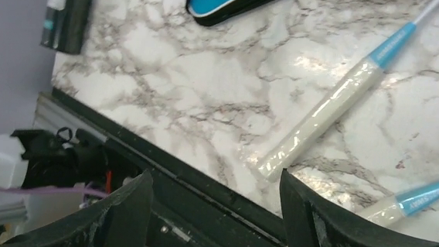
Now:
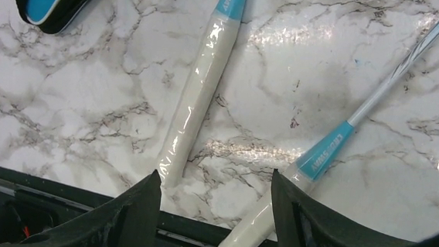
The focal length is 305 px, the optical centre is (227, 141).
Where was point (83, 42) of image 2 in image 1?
[227, 40]
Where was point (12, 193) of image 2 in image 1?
[104, 140]
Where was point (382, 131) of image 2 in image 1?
out of view
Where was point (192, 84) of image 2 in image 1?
[326, 107]
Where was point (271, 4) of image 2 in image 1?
[416, 66]
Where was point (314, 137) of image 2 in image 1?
[415, 182]
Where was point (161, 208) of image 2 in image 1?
[247, 196]
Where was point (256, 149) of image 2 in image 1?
[357, 175]
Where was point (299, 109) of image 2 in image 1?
[409, 155]
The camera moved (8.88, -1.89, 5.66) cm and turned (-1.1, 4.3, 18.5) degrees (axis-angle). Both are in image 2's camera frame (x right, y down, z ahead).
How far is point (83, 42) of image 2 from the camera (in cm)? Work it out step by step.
Same point in image 1: (227, 40)
Lens distortion: small
Without the rotation = (227, 40) rotated by (1.1, -4.3, -18.5) degrees = (171, 42)
Parallax in x = 171 - 83 = 88 px
Pixels from centre = 171 - 227 = -56 px
Depth = (focal length × move right - pixels from centre × move ahead) / parallax = (305 × 8.88 - (-56) × 5.66) / 88 = (2708.4 - (-316.96)) / 88 = 3025.36 / 88 = 34.4 cm
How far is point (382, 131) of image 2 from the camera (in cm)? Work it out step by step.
Same point in image 1: out of view, so can't triangulate
Depth ≈ 21.5 cm
